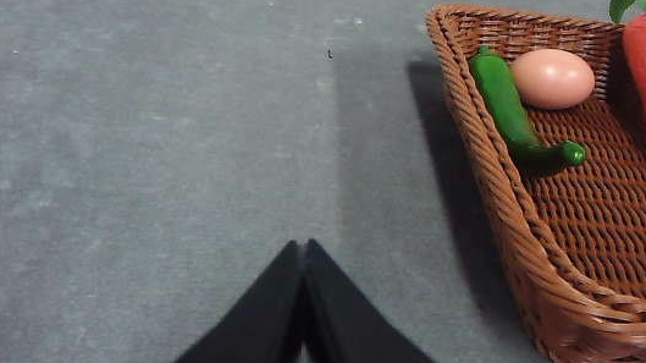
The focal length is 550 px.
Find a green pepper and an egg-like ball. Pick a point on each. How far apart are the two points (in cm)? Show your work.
Green pepper: pixel (515, 115), depth ≈ 34.7 cm
Egg-like ball: pixel (552, 76), depth ≈ 38.9 cm
Difference across the image ≈ 5.0 cm
Depth difference = 38.9 - 34.7 = 4.2 cm
Total distance = √(difference across the image² + depth difference²) = √(5.0² + 4.2²) = 6.5 cm
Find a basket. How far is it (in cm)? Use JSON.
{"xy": [515, 232], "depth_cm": 22.3}
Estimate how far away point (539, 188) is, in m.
0.332
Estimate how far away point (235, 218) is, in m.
0.297
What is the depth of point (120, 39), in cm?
45.4
